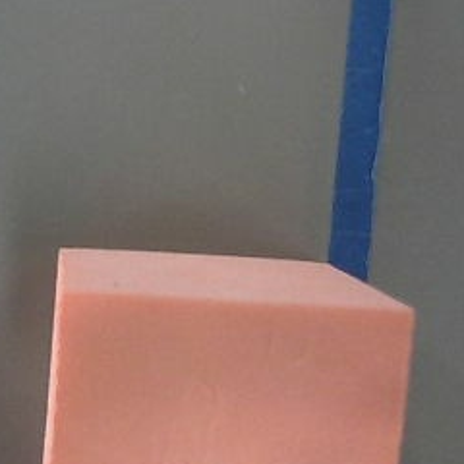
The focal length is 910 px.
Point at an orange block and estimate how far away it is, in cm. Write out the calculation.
Position in the image: (227, 393)
Edges: (48, 429), (397, 456)
Apparent size = sqrt((397 - 48)**2 + (456 - 429)**2) = 350 px
Real size ~ 5.9 cm
Distance from the camera = focal length * real size / apparent size = 910 * 5.9 / 350 = 15.3 cm
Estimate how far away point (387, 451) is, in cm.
15.3
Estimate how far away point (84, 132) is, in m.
0.21
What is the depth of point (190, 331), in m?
0.15
